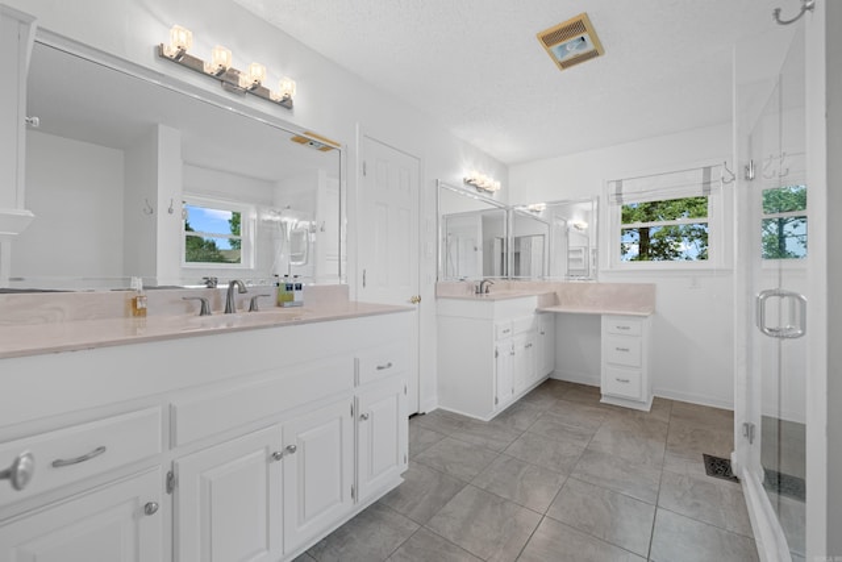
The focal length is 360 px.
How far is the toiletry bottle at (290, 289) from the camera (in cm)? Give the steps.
Opposite edges: (290, 275), (290, 302)
True size ≈ 14.6 cm
Size in the image = 302 − 275 = 27 px
Distance from the camera = focal length × true size / size in the image = 360 × 14.6 / 27 = 194.7 cm
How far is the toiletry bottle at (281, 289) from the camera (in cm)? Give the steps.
Opposite edges: (281, 276), (280, 307)
True size ≈ 16.6 cm
Size in the image = √((281 − 280)² + (307 − 276)²) = 31 px
Distance from the camera = focal length × true size / size in the image = 360 × 16.6 / 31 = 192.8 cm
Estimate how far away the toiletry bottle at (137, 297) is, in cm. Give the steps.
Opposite edges: (138, 276), (138, 317)
True size ≈ 16.3 cm
Size in the image = 317 − 276 = 41 px
Distance from the camera = focal length × true size / size in the image = 360 × 16.3 / 41 = 143.1 cm
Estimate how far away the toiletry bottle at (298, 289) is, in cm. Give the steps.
Opposite edges: (297, 275), (297, 306)
True size ≈ 17.1 cm
Size in the image = 306 − 275 = 31 px
Distance from the camera = focal length × true size / size in the image = 360 × 17.1 / 31 = 198.6 cm
